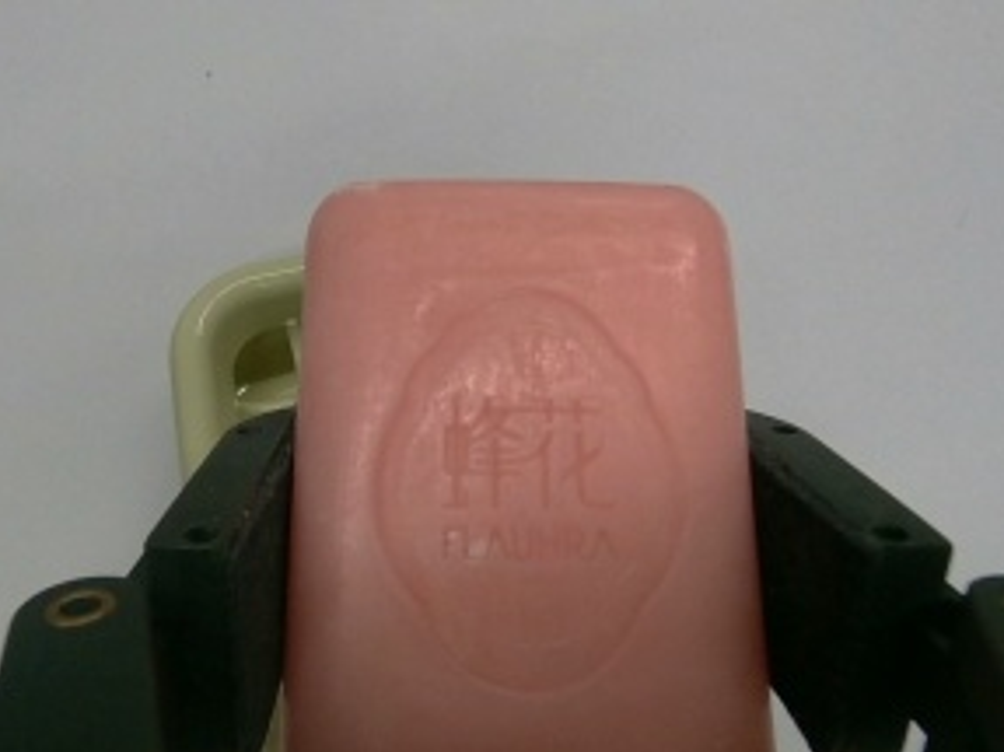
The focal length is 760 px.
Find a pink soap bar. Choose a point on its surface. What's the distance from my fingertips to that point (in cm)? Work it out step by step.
Where the fingertips would meet: pixel (491, 470), depth: about 11.4 cm
Pink soap bar: pixel (526, 676), depth: about 6.8 cm
Forward = object depth - fingertip depth = 6.8 - 11.4 = -4.6 cm
Right of the fingertips: about -0.1 cm
Down from the fingertips: about 1.6 cm
Straight-line distance = sqrt(forward^2 + right^2 + down^2) = sqrt((-4.6)^2 + (-0.1)^2 + 1.6^2) = 4.9 cm
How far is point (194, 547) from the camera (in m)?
0.06
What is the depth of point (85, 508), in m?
0.18
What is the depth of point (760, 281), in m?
0.20
